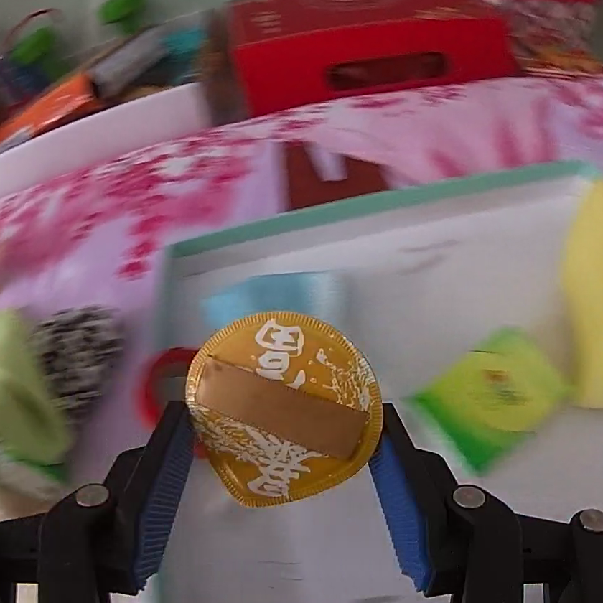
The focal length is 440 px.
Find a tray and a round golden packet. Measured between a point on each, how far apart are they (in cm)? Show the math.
Tray: at (296, 585), depth ≈ 16.4 cm
Round golden packet: at (293, 348), depth ≈ 10.5 cm
Offset in the image plane ≈ 11.4 cm
Depth offset = 16.4 - 10.5 = 5.9 cm
Straight-line distance = √(offset in the image plane² + depth offset²) = √(11.4² + 5.9²) = 12.8 cm
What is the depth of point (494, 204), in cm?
26.0
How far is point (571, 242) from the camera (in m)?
0.194
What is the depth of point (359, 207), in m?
0.261
